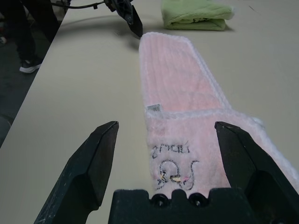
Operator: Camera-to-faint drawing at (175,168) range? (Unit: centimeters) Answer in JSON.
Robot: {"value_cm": 17.7}
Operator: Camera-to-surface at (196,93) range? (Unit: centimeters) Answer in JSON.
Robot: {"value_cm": 26.8}
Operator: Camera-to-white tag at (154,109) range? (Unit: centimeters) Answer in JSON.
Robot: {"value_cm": 23.1}
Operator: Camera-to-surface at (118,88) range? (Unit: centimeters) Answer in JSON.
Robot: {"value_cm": 27.9}
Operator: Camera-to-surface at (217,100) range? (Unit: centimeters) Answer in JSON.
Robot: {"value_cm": 25.9}
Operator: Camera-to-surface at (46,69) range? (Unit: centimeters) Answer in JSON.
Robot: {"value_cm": 30.4}
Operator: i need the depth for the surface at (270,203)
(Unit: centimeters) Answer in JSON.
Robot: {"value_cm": 7.1}
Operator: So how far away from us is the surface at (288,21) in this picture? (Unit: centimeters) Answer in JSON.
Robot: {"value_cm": 55.6}
